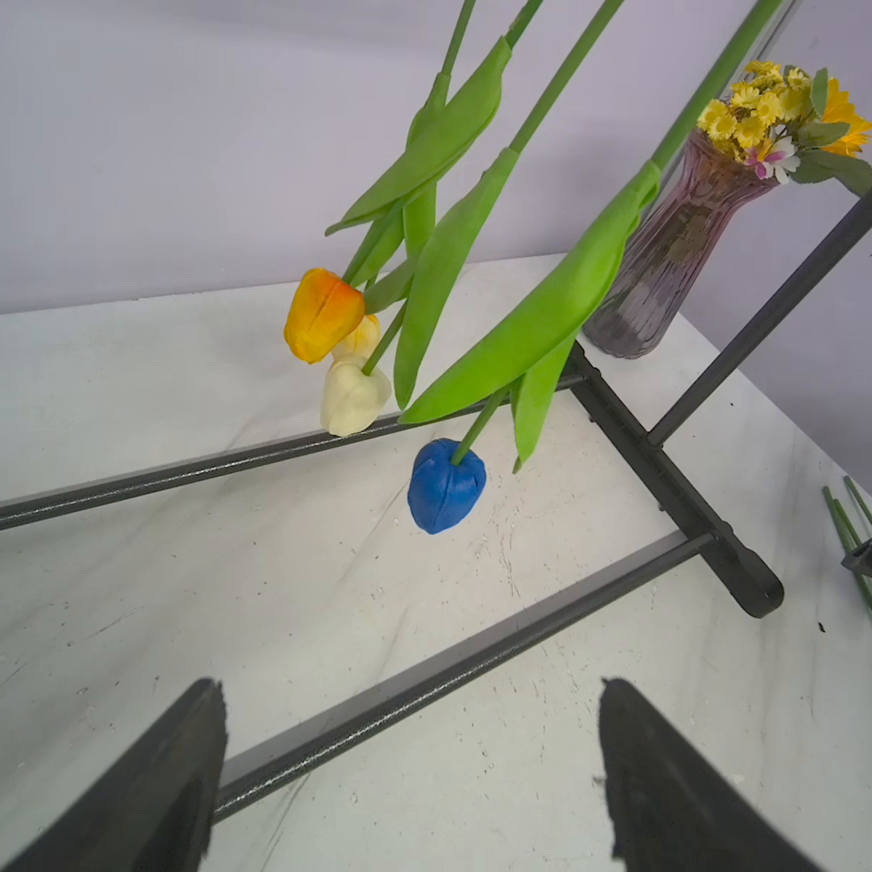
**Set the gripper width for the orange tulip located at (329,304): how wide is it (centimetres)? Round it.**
Approximately 3 centimeters.

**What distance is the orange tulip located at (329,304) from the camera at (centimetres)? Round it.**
The orange tulip located at (329,304) sits about 22 centimeters away.

